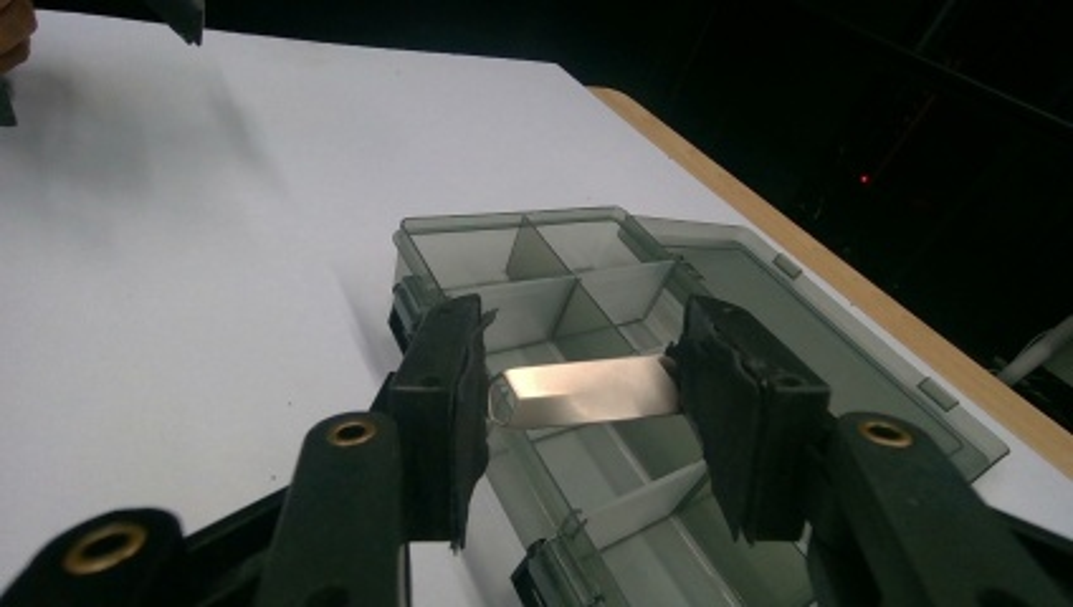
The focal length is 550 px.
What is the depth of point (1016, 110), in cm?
82.3
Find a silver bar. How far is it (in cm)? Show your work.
Pixel: (621, 388)
Edge pixels: (490, 401), (674, 384)
Apparent size = sqrt((674 - 490)^2 + (401 - 384)^2) = 185 px
Real size: about 3.1 cm
Distance from the camera = focal length * real size / apparent size = 550 * 3.1 / 185 = 9.2 cm
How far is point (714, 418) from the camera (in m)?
0.081
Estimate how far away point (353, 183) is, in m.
0.327
